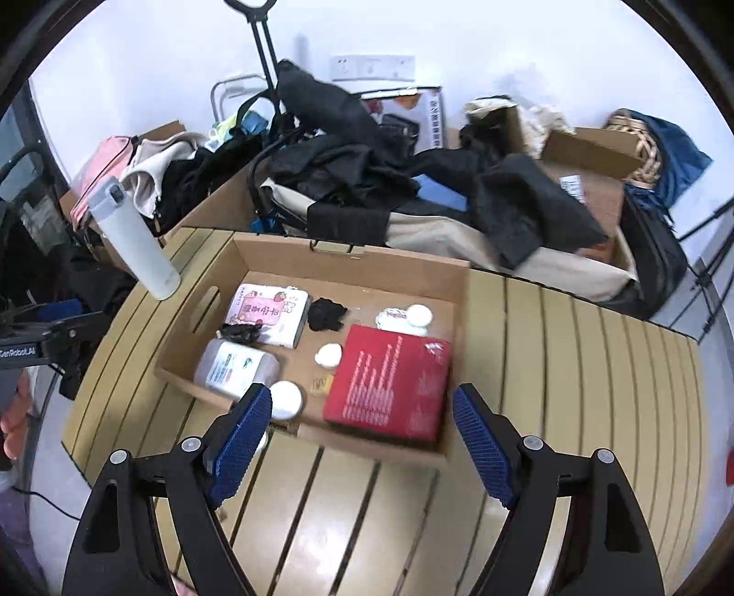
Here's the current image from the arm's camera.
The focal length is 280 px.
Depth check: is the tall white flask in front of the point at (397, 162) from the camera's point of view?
Yes.
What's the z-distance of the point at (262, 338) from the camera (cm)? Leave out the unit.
32.1
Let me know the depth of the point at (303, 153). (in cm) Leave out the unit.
48.9
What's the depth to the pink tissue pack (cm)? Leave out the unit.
33.3
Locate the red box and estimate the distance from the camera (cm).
(390, 388), 25.3 cm
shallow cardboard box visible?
Yes.
